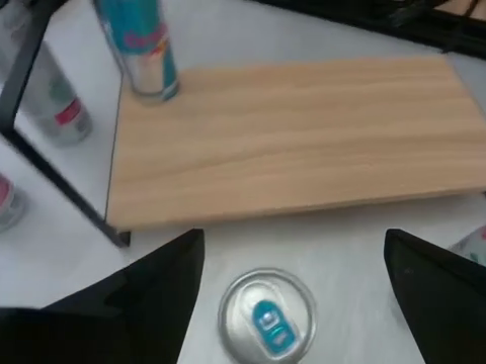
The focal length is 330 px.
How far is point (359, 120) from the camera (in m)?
0.35
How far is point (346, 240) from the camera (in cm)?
33.4
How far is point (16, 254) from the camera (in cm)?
31.1
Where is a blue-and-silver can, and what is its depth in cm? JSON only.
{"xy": [132, 16], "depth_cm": 26.6}
